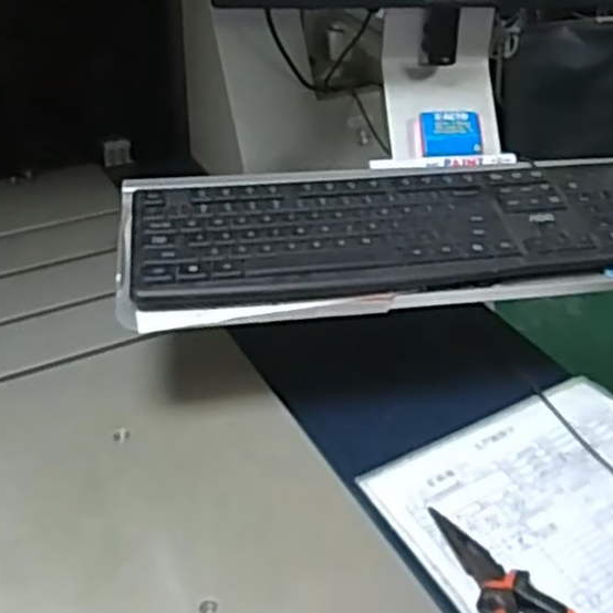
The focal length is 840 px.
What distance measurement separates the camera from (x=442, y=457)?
2.060 feet

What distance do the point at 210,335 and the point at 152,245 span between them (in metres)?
0.120

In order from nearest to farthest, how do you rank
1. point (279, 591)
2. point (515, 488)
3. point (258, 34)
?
point (279, 591)
point (515, 488)
point (258, 34)

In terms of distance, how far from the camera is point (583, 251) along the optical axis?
64.9 cm

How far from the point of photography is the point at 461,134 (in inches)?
30.84

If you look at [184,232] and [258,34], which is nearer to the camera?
[184,232]

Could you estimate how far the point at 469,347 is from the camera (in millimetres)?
720

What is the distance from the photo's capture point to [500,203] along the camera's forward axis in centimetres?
69.3

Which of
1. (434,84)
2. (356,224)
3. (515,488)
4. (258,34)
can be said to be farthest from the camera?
(258,34)

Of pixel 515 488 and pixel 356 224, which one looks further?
pixel 356 224

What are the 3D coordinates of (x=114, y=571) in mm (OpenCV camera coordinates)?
(-112, 155, 548)

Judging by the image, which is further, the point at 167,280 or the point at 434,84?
the point at 434,84

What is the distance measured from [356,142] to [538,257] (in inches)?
16.08

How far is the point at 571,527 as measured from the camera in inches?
22.56

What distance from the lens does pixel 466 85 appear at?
31.74 inches

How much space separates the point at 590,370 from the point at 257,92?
1.455 m

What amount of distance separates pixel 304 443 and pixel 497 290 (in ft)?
0.592

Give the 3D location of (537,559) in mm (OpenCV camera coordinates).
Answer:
(149, 158, 553)

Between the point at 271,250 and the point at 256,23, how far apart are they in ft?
1.288

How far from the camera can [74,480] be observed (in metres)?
0.609

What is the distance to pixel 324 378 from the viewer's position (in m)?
0.697

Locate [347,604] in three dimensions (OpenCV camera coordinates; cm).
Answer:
(2.7, 16.9, 51.6)
